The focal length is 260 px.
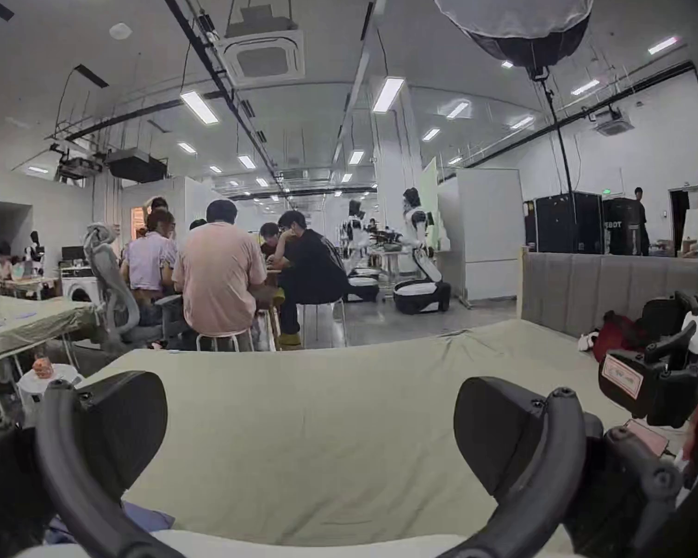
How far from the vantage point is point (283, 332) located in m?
2.38

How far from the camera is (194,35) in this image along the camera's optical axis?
1.79 m

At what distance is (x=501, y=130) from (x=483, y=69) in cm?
288.5

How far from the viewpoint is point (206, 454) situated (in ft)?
1.50

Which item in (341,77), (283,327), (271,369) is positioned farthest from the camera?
(341,77)

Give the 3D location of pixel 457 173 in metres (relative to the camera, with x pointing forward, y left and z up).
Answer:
(3.040, -1.427, 1.299)

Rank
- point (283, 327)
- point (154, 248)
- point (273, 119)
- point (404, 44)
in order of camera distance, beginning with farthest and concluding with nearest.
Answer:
point (273, 119)
point (404, 44)
point (283, 327)
point (154, 248)

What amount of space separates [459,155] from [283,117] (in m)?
5.90

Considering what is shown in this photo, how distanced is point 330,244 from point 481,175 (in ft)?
7.76

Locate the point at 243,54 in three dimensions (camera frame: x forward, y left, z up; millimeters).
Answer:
(2109, 1141, 2593)

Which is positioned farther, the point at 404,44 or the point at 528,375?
the point at 404,44

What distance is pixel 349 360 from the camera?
1.01 meters

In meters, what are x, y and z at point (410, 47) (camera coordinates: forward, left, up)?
(4.058, -1.532, 4.811)

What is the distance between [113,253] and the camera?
1.09 metres

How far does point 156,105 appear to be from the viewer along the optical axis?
10.181ft

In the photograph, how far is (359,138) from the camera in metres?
7.14

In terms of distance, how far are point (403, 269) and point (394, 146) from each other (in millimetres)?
3390

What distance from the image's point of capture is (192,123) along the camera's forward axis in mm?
5766

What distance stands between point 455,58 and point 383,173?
11.180ft

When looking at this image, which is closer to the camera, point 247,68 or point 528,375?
point 528,375

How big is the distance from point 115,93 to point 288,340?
22.775 ft

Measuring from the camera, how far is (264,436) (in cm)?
55.7

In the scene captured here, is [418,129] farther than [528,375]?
Yes
